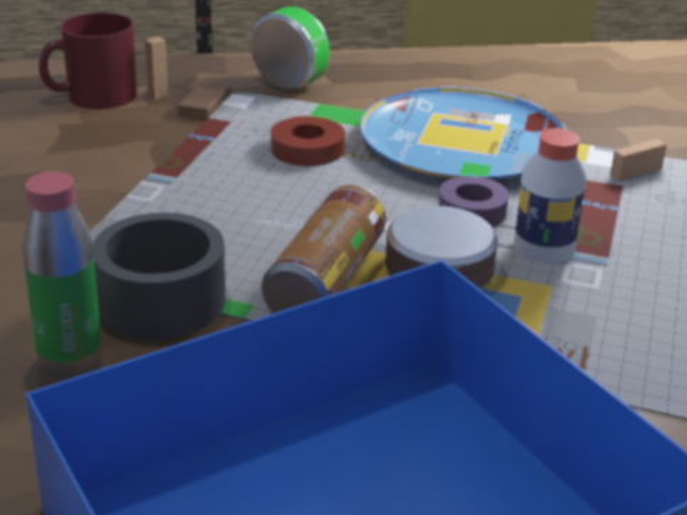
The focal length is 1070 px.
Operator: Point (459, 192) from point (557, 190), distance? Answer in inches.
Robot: 5 in
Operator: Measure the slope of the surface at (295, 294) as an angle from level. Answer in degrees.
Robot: 90°
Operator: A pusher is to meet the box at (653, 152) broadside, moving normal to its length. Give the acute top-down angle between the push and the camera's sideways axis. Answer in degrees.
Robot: 59°
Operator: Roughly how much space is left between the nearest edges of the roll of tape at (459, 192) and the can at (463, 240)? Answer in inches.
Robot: 1 in
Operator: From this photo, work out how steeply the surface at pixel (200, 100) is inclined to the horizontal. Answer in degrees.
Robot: 1°
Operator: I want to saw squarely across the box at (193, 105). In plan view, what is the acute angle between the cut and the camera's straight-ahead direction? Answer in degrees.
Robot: 74°
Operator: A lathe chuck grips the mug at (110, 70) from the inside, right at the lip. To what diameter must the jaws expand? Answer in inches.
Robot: 3 in
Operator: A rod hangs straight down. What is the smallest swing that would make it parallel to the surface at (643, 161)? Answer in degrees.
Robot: 0°
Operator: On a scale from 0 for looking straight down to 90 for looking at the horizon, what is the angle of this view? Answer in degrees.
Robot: 58°
